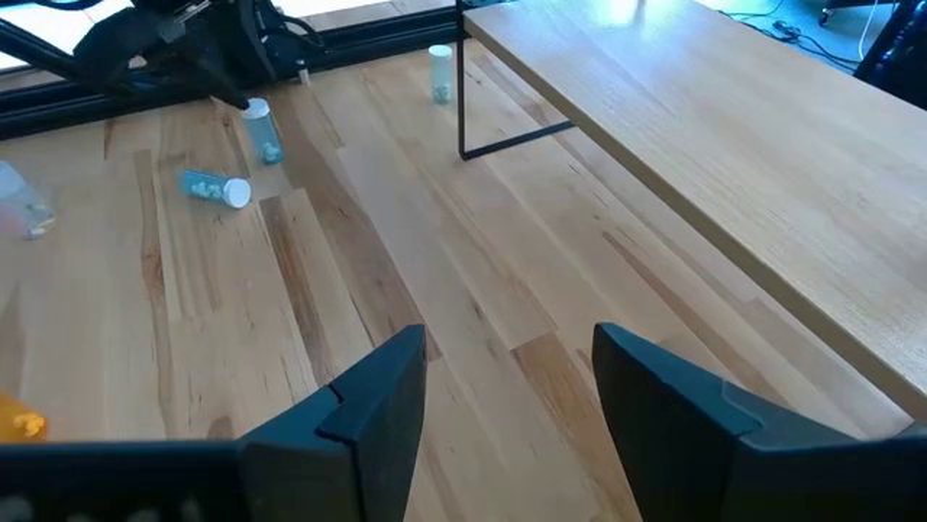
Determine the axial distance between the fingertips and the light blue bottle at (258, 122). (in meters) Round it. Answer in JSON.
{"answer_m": 0.37}
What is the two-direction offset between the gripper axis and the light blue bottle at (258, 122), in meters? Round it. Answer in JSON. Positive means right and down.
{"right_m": -0.22, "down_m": -0.02}
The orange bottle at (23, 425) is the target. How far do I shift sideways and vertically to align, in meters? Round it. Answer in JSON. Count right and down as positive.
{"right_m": -0.29, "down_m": 0.14}
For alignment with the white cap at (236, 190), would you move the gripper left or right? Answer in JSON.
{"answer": "left"}
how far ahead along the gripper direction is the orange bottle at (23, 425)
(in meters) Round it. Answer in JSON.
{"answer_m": 0.14}
